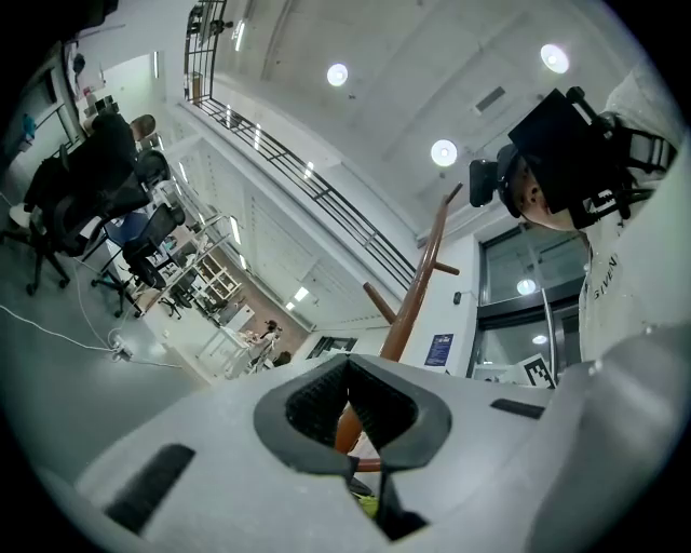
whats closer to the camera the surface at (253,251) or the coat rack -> The coat rack
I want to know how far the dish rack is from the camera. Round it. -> No dish rack visible
